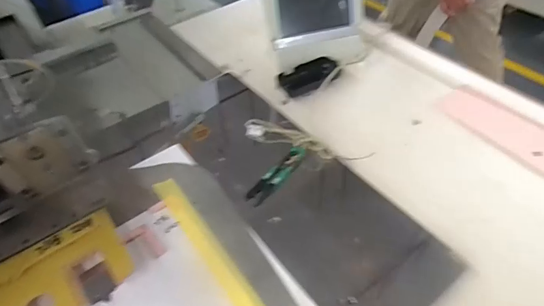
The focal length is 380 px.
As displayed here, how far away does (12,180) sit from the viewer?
1.312 ft

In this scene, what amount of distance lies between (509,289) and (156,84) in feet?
1.80

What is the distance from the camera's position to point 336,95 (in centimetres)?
58.7

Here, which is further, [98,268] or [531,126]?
[531,126]

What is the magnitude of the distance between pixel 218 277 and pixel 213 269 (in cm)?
1.2

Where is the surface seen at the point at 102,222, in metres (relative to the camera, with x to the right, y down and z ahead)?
(-0.187, 0.078, 0.419)

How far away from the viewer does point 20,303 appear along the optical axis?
0.37m

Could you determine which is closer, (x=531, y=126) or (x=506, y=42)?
(x=531, y=126)

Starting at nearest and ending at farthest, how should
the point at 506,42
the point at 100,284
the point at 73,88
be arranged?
the point at 100,284 → the point at 73,88 → the point at 506,42

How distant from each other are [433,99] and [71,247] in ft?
1.74

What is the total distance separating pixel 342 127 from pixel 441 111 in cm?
16.1

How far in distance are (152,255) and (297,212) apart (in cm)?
16.7

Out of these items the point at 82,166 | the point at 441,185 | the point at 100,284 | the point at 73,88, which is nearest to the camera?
the point at 100,284

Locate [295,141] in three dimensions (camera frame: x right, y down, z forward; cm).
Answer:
(3.2, -1.5, 50.7)

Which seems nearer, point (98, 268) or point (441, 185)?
point (98, 268)

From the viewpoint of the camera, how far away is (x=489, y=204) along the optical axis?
18.34 inches

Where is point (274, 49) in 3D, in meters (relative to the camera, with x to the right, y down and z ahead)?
(0.004, -0.171, 0.622)

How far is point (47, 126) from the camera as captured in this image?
0.39 meters

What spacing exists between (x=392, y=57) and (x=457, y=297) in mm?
447

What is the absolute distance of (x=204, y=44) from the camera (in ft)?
2.26

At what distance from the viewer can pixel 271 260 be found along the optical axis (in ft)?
1.31

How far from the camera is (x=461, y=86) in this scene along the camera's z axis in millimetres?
600

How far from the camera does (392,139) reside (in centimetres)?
53.3
